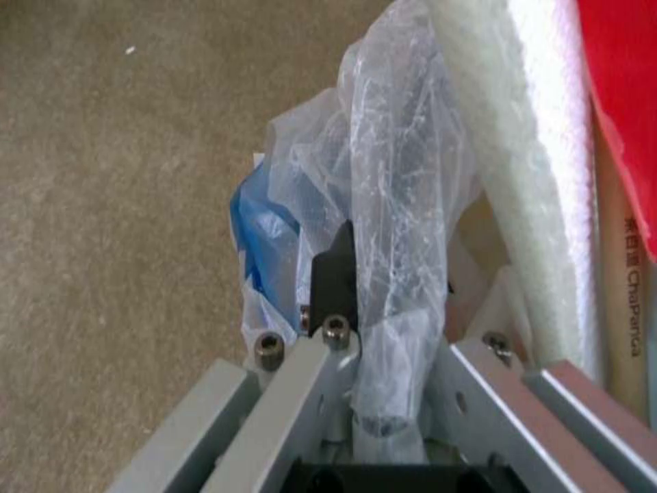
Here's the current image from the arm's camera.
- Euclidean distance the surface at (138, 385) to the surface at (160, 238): 0.129 m
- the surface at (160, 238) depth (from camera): 0.406 m
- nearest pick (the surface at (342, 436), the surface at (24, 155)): the surface at (342, 436)
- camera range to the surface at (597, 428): 0.071 m
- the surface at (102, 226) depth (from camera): 0.396 m
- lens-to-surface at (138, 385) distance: 0.360 m
